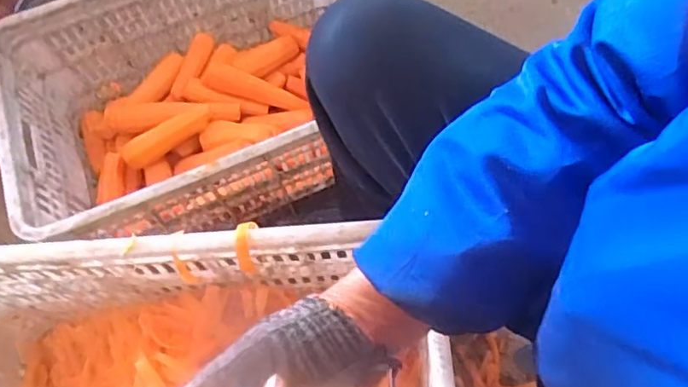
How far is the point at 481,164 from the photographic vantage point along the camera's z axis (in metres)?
0.358

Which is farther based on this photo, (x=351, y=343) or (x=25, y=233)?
(x=25, y=233)

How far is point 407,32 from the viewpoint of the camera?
45.1 cm

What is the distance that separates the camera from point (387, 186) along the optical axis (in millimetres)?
490

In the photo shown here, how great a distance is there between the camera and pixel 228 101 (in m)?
0.922

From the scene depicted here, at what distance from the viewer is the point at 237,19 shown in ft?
3.161

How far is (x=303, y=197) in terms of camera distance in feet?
2.852

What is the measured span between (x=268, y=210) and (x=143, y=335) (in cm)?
24.3

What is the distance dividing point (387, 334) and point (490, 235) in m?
0.094

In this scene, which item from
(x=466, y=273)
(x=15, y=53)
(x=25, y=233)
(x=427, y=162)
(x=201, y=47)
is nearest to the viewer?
(x=466, y=273)

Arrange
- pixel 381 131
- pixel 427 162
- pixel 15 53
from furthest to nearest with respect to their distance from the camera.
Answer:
pixel 15 53, pixel 381 131, pixel 427 162

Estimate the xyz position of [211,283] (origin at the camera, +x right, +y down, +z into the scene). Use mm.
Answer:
(-159, 107, 692)

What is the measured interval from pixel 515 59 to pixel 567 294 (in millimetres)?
231

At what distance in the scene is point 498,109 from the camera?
0.358 m

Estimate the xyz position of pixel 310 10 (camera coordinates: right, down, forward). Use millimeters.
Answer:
(-61, -338, 1012)

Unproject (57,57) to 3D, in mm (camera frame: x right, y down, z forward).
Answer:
(-454, -218, 898)

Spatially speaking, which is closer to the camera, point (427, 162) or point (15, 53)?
point (427, 162)

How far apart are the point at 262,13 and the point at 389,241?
0.713 meters

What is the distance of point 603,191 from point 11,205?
670 millimetres

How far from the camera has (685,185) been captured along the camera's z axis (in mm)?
213

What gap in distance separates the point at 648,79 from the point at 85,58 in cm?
87.1

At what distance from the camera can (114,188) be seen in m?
0.886

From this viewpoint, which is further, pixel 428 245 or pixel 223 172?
pixel 223 172
